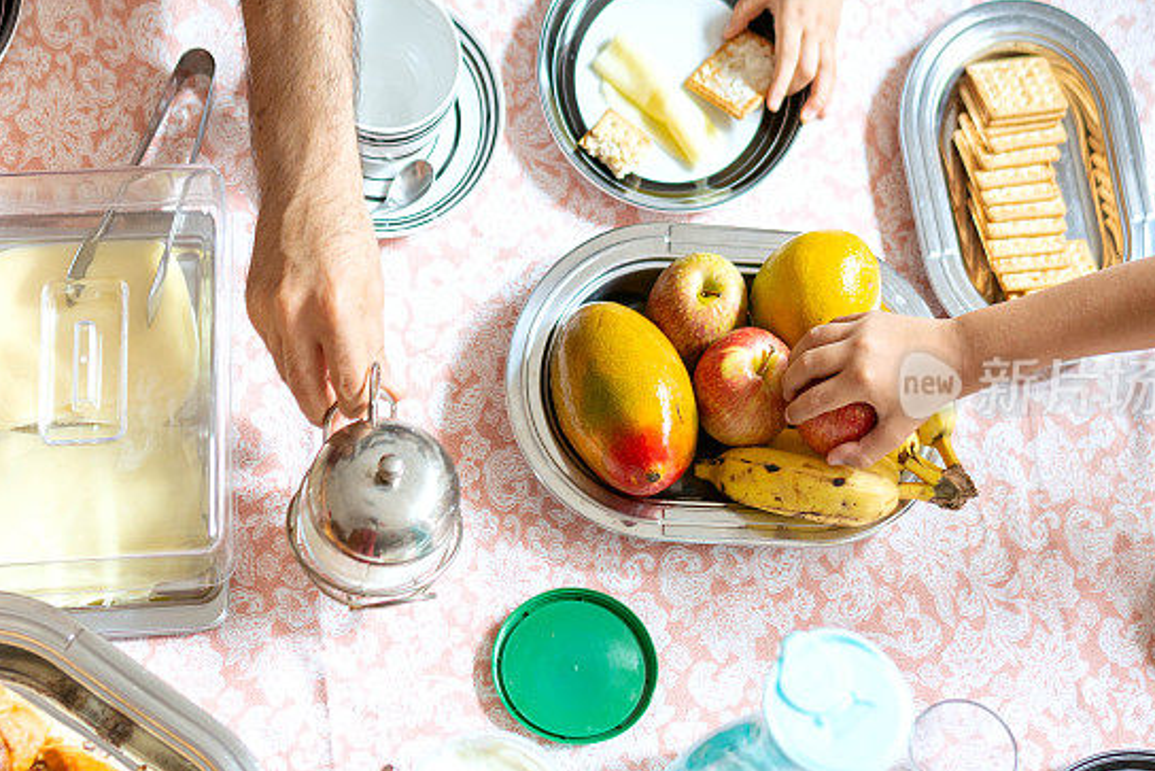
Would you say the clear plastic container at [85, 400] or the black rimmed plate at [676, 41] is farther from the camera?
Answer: black rimmed plate
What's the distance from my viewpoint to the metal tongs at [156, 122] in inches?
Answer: 41.2
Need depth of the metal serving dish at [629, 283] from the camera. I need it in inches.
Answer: 41.8
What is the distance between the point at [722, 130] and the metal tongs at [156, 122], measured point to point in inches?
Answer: 15.8
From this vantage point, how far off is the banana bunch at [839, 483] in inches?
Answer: 37.7
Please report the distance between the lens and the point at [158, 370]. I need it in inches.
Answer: 38.7
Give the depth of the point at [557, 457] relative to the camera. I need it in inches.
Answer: 39.5
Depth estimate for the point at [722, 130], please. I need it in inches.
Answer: 44.1
